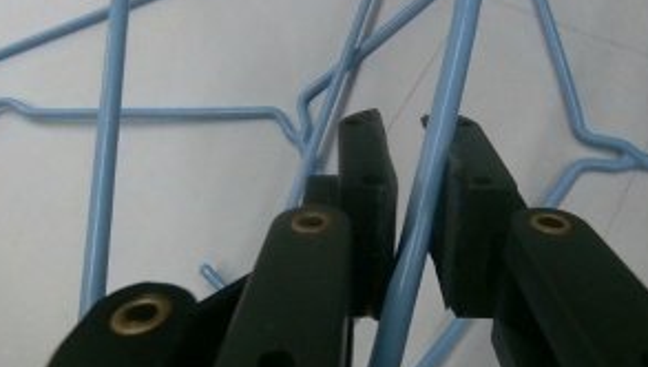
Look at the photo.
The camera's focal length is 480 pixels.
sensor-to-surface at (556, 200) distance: 17cm
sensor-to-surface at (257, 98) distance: 22cm
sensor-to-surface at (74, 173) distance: 23cm
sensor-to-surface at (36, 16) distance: 28cm
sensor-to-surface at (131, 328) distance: 6cm
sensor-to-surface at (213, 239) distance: 20cm
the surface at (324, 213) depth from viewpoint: 8cm
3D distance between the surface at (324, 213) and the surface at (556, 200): 12cm
